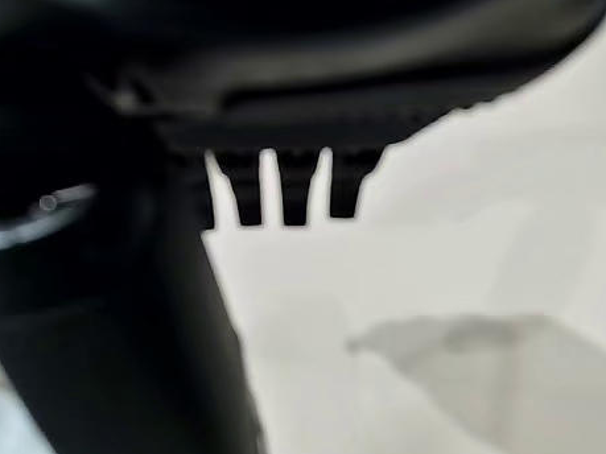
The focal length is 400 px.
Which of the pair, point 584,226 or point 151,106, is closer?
point 151,106

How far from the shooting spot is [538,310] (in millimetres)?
245

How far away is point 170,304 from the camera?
0.232ft

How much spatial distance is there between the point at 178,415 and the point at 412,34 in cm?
8.0

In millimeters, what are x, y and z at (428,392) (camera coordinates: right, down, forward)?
(78, 104, 255)

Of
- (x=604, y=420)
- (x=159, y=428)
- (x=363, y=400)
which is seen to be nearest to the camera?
(x=159, y=428)

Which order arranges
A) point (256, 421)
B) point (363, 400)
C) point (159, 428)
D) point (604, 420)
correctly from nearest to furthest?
point (159, 428) < point (256, 421) < point (604, 420) < point (363, 400)

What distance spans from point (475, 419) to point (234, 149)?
0.229 meters

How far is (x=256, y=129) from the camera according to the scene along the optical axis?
2.74 inches

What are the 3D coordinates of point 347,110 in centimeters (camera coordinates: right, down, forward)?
(0.7, -1.8, 6.2)

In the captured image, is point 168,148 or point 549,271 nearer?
point 168,148

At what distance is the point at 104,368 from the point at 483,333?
24.3cm

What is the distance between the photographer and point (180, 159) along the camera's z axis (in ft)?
0.249

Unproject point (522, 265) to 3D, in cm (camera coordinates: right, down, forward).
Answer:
(14.2, 2.5, 26.5)

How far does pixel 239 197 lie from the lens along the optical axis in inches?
5.53

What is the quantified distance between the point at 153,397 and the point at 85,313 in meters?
0.024

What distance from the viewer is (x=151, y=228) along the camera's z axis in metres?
0.066

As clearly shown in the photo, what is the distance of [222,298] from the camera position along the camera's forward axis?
0.302 ft

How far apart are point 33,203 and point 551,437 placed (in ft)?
0.821

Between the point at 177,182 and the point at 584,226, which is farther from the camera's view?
the point at 584,226

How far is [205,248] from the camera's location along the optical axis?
0.085 meters

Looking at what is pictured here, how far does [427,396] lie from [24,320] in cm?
24.5

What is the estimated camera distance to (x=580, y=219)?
258 millimetres
